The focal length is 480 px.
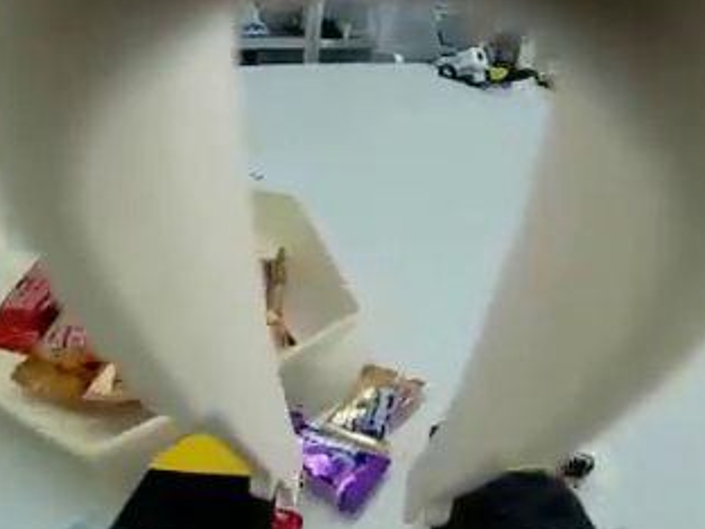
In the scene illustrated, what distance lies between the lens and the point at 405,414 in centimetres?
18.1

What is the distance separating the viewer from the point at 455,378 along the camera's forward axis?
0.209 meters

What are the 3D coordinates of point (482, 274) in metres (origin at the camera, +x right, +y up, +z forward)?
(0.081, -0.007, 0.290)

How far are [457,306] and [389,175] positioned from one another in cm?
19.7

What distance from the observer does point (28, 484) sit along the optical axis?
0.126 metres

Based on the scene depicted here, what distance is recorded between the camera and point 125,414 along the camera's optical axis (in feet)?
0.467

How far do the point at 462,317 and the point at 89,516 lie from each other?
19.8 cm

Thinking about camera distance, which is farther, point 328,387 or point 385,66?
point 385,66

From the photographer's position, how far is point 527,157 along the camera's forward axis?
1.770ft

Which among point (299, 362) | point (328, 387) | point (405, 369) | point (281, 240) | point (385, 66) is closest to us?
point (299, 362)

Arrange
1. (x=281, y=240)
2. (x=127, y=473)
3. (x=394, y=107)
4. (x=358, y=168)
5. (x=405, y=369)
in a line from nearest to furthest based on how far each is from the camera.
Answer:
(x=127, y=473) < (x=405, y=369) < (x=281, y=240) < (x=358, y=168) < (x=394, y=107)

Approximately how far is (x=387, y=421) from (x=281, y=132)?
1.322 feet

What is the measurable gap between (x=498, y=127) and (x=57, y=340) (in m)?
0.636

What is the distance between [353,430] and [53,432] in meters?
0.102

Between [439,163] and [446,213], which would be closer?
[446,213]

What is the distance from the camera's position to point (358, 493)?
14.2 cm

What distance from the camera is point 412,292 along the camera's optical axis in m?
0.265

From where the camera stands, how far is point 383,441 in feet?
0.535

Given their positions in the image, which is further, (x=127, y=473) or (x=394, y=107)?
(x=394, y=107)

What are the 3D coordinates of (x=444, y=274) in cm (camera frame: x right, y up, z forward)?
(5.5, -0.6, 28.4)

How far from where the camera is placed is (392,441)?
0.561ft

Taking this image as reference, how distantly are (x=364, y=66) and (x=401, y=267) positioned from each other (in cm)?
90.2

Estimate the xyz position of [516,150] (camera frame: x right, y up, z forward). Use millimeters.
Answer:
(206, 140, 563)
